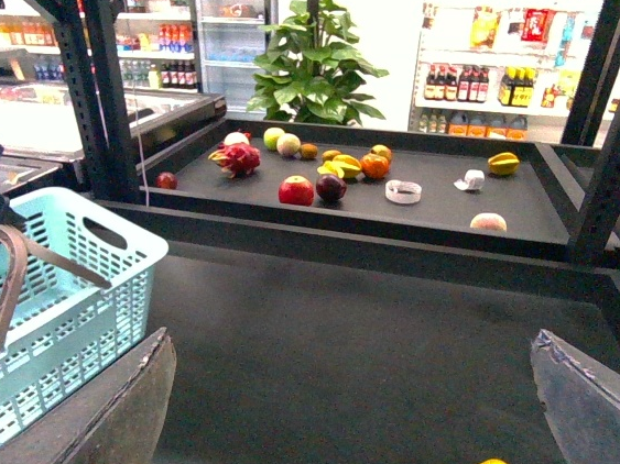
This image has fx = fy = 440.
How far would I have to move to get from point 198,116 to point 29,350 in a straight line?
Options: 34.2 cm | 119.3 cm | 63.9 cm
119.3 cm
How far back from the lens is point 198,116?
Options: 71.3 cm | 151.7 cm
151.7 cm
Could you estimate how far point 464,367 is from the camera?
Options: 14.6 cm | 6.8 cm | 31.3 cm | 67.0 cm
67.0 cm
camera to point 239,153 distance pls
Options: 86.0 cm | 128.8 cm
128.8 cm
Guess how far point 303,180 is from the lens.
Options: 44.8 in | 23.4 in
44.8 in
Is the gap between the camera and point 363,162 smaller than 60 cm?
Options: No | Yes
No
